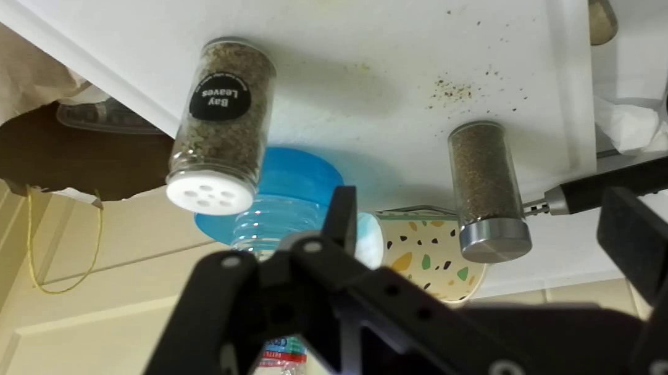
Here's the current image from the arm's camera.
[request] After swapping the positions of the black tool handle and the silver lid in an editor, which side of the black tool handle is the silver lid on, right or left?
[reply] right
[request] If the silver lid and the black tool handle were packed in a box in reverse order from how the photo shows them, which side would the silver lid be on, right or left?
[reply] right
